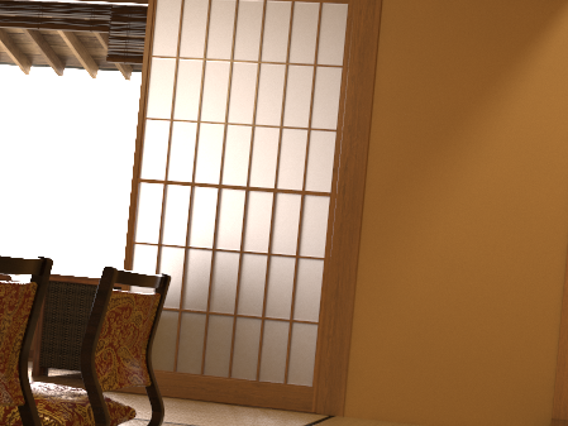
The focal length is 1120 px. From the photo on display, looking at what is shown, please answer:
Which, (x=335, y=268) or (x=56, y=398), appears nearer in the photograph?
(x=56, y=398)

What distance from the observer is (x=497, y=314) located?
4.88 m

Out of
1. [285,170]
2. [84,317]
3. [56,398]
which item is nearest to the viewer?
[56,398]

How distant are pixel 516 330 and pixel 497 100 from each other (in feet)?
3.36

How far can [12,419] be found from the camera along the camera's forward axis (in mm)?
3167

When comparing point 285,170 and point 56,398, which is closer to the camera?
point 56,398

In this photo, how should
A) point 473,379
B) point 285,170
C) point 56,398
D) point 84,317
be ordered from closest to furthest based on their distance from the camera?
point 56,398 → point 473,379 → point 84,317 → point 285,170

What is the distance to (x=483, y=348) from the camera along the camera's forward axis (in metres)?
4.88

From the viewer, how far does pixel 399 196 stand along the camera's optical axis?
504 centimetres

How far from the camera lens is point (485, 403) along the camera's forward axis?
4.85 meters

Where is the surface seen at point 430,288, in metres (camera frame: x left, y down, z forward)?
(-0.65, 0.34, 4.96)

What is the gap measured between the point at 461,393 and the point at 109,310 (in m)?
2.16

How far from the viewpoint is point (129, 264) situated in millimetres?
5336

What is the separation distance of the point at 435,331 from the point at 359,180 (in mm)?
766

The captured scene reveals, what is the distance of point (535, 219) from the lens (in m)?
4.88

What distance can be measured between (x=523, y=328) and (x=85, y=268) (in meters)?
9.54

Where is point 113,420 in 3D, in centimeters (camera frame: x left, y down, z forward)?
(53, 65, 351)

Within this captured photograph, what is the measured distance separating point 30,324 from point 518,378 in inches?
106

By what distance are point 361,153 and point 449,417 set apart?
1251 millimetres

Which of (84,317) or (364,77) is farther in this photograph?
(84,317)

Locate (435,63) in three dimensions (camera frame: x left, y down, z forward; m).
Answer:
(-0.68, -0.67, 5.06)

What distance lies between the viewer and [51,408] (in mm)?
3196

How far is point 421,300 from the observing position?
4967 millimetres
